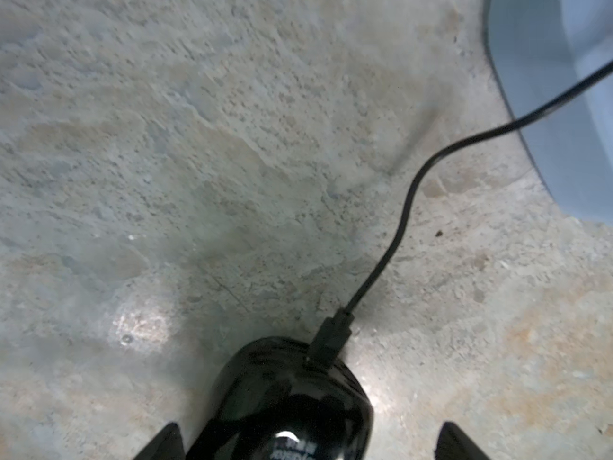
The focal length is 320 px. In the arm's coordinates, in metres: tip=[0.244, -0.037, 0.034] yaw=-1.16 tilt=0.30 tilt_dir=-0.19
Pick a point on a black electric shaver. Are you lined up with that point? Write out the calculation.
Black electric shaver: at (290, 437)
Where the gripper would land: (311, 434)
Gap right in the image ≈ -0.007 m
Gap up in the image ≈ 0.006 m
Image right, in the arm's axes = (cos(yaw), sin(yaw)) = (cos(-1.16), sin(-1.16)) = (0.399, -0.917)
Image up, in the arm's axes = (-sin(yaw), cos(yaw)) = (0.917, 0.399)
Move = gap right × image right + gap up × image up = -0.007 × (0.399, -0.917) + 0.006 × (0.917, 0.399) = (0.003, 0.009) m
New position = tip + move = (0.244, -0.037) + (0.003, 0.009) = (0.247, -0.028) m
Length of the move = √(0.003² + 0.009²) = 0.009 m
Lined up (within 0.02 m)? 0.009 < 0.02, so yes
